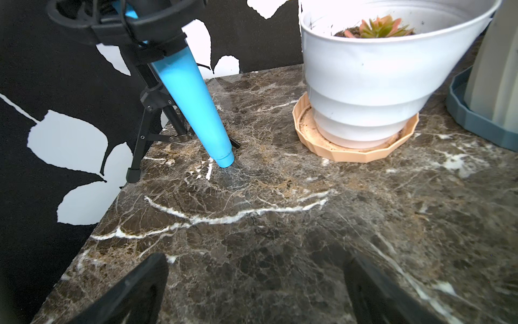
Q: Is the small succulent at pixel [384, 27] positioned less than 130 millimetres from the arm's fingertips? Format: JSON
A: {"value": false}
